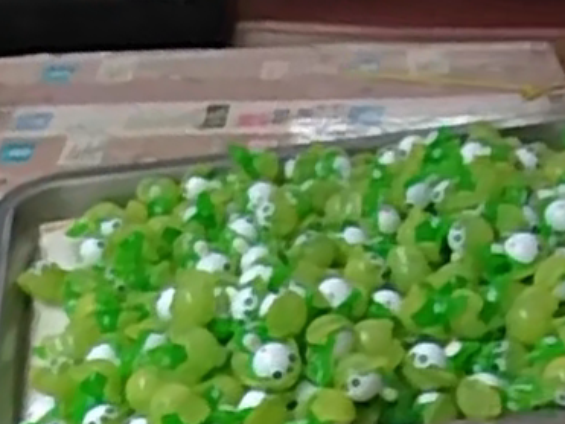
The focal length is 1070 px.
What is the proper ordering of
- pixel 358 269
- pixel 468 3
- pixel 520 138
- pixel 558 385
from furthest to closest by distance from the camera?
pixel 468 3 > pixel 520 138 > pixel 358 269 > pixel 558 385

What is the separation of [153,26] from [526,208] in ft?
2.38

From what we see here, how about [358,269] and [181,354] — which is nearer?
[181,354]

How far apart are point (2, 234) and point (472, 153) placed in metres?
0.21

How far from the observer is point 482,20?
1059 mm

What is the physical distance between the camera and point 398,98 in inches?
23.39

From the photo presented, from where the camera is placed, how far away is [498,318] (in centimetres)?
40.1

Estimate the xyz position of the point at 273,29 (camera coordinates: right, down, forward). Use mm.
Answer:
(-10, -192, 1124)

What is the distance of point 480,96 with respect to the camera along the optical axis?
0.59 meters

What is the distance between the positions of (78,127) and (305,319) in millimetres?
257

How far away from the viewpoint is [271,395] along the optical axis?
37.3cm

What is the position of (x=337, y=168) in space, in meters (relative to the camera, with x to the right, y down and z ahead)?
(0.025, -0.020, 0.487)

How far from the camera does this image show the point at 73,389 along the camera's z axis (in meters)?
0.40

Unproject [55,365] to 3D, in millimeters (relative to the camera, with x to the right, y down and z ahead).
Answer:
(-88, 59, 411)

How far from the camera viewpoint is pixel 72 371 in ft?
1.31

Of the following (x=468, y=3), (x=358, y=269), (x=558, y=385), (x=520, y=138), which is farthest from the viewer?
(x=468, y=3)

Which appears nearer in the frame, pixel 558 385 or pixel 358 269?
pixel 558 385

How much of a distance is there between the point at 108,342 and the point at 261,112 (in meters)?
0.21

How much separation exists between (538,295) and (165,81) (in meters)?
0.30

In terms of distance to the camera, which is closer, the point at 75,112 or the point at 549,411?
the point at 549,411

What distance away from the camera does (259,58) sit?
2.074 ft

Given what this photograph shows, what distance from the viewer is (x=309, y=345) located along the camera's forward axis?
14.89 inches

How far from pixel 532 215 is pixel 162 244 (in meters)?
0.16
